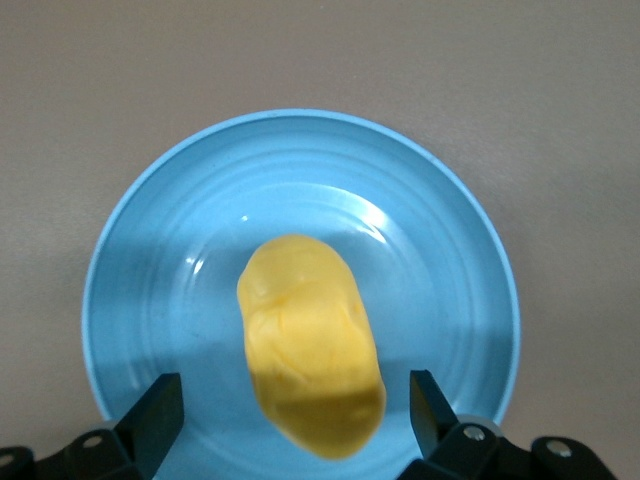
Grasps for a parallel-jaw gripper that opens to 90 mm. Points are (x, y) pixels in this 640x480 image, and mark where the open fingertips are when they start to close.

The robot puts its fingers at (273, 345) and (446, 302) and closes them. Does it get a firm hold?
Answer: No

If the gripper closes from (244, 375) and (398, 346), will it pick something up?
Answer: Yes

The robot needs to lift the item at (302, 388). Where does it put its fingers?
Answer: [[235, 350], [395, 318]]

